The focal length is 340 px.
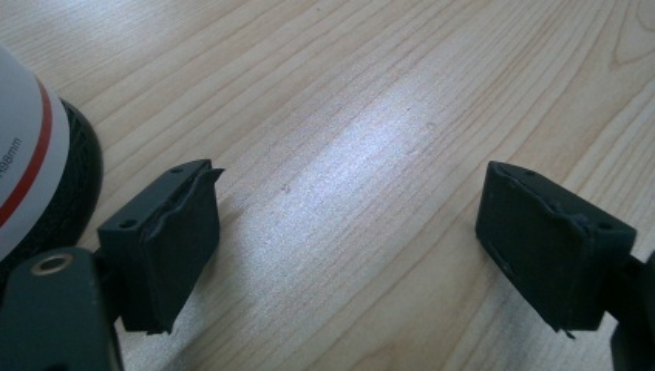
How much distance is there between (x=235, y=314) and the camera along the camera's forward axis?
0.094 m

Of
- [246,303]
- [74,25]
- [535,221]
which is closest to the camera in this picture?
[535,221]

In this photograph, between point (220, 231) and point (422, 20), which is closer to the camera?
point (220, 231)

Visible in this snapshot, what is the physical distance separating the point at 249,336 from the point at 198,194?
42 mm

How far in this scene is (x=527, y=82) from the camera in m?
0.131

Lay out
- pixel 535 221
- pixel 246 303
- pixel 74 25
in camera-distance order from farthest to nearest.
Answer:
1. pixel 74 25
2. pixel 246 303
3. pixel 535 221

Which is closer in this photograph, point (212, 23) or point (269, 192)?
point (269, 192)

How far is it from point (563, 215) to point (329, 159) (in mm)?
69

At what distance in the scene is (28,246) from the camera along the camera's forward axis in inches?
3.48

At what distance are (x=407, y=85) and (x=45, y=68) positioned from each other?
140mm

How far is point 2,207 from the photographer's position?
0.080m

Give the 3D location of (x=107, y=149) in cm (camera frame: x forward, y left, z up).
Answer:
(11.5, 7.6, 1.3)

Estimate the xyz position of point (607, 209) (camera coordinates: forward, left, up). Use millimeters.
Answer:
(109, -92, -8)

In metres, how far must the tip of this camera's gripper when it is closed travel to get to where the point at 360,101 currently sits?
0.036

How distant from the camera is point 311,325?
0.093m

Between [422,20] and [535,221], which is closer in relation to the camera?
[535,221]

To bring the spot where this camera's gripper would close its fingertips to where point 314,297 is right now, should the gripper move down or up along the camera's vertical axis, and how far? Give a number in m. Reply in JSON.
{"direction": "down", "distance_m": 0.030}

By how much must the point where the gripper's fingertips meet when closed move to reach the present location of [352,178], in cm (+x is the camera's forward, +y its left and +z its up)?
(0.0, 0.1, 0.4)

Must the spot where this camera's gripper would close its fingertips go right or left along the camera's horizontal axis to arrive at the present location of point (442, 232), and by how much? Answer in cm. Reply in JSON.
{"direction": "right", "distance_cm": 2.6}

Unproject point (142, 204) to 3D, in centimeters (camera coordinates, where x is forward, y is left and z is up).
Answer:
(6.9, 3.8, -0.4)

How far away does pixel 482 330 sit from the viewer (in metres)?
0.093

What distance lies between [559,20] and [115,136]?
188mm

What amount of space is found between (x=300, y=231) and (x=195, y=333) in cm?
4.0

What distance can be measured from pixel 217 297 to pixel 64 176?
2.18 inches

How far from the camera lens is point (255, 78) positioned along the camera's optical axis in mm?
129

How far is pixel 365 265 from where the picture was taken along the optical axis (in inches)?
3.94

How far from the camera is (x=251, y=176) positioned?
112mm
